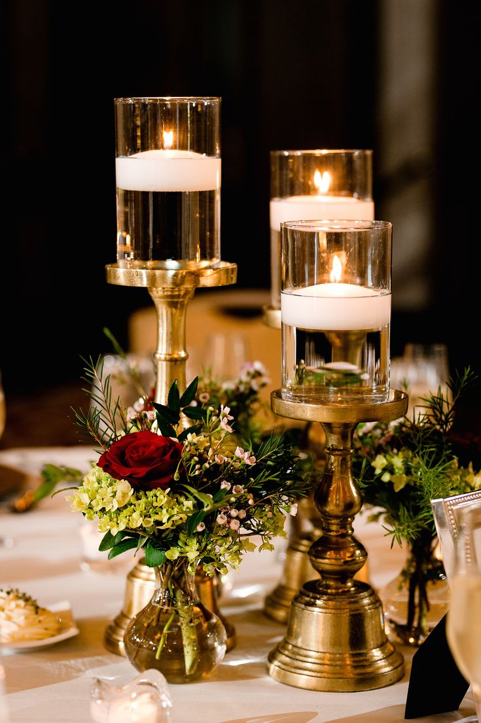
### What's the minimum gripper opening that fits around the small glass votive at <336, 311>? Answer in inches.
Around 3.3 inches, I'd say.

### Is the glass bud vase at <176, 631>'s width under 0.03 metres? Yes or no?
no

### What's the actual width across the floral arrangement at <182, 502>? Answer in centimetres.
That'd be about 20.5 centimetres.

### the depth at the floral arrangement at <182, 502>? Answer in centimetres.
About 117.1 centimetres.

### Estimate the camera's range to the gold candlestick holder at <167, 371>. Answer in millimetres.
1318 millimetres, roughly.

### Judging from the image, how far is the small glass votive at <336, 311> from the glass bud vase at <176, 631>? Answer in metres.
That's roughly 0.285 metres.

